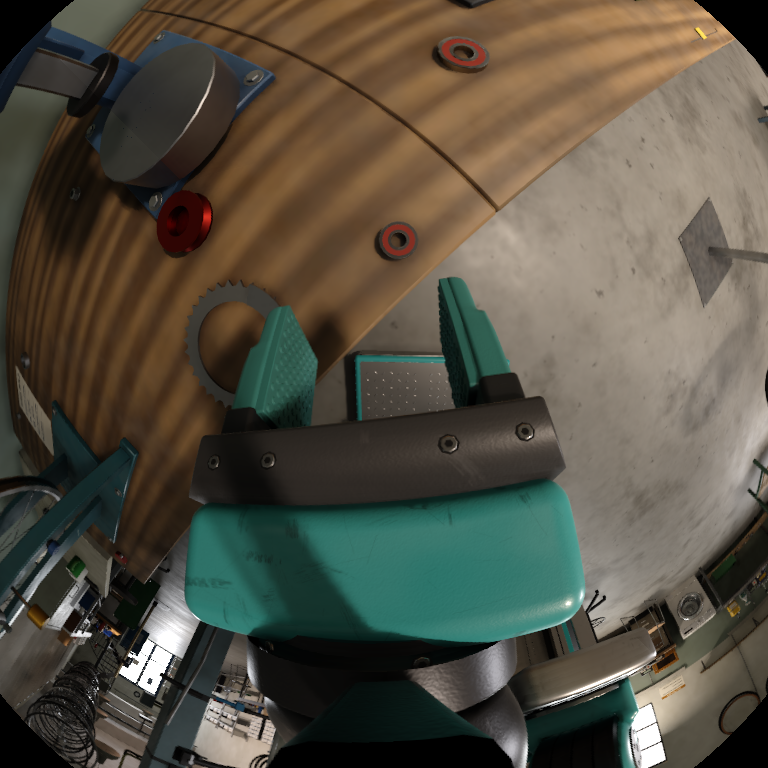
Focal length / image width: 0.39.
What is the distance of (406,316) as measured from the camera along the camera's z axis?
110.3 centimetres

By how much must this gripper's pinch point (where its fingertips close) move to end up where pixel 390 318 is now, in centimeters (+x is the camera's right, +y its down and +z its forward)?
(3.1, -22.2, 98.1)

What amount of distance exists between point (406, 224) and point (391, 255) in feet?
0.090

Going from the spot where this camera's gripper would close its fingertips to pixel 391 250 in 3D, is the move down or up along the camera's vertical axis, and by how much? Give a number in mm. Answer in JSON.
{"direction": "up", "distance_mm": 76}

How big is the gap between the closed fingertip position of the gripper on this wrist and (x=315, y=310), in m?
0.129

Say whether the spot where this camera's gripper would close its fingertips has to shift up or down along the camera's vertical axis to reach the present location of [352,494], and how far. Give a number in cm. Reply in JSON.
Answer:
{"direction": "down", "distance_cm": 5.0}

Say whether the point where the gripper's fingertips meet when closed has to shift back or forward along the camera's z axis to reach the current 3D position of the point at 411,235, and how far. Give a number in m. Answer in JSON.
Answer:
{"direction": "forward", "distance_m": 0.078}

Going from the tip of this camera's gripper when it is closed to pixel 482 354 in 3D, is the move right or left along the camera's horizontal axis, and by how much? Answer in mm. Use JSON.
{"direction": "right", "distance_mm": 35}

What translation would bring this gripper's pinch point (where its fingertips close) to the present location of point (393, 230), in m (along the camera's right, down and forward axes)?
(0.013, -0.091, 0.078)

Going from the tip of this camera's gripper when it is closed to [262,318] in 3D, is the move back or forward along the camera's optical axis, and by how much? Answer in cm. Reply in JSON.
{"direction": "forward", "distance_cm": 11.7}

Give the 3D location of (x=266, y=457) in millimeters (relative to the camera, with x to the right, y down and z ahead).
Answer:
(-29, 18, 68)

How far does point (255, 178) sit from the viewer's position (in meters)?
0.199

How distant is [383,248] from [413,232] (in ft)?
0.086

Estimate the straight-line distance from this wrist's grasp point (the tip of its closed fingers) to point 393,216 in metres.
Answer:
0.133

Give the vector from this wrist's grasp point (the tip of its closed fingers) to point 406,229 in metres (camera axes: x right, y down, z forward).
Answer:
(0.023, -0.091, 0.077)

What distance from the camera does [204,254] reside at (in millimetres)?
225

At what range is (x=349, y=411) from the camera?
1.266 meters

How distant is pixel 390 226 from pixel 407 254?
1.01 inches

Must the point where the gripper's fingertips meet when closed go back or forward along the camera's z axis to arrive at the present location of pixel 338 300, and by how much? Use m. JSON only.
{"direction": "forward", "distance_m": 0.108}

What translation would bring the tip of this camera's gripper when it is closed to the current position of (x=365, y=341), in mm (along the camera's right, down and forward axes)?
(-66, -139, 1020)
